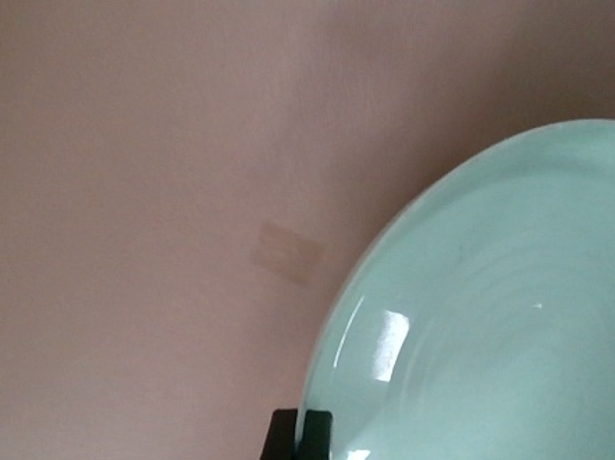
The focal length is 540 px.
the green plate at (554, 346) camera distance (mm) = 181
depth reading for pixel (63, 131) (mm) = 241
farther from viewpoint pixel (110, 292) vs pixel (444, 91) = pixel (110, 292)
